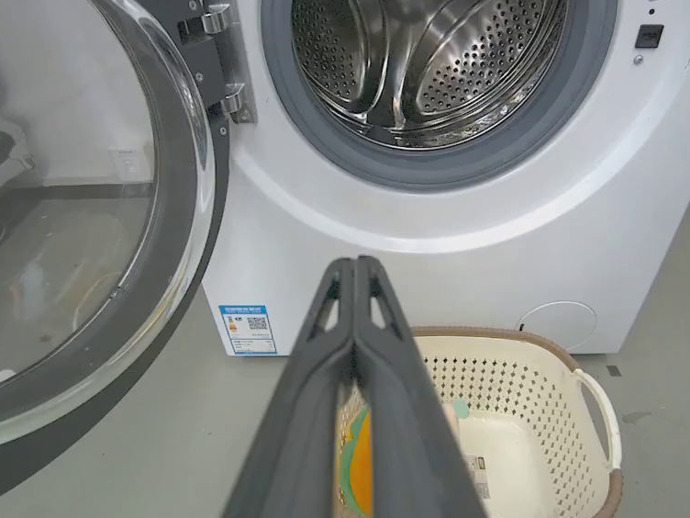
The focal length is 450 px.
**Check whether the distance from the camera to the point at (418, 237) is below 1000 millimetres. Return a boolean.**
true

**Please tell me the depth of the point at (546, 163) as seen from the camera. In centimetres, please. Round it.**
around 49 centimetres

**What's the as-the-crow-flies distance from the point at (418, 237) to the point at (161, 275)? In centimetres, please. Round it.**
around 32 centimetres

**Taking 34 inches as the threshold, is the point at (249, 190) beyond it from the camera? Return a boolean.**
false

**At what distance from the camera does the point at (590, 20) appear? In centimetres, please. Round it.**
around 39 centimetres

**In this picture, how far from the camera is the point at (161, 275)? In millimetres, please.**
around 355 millimetres

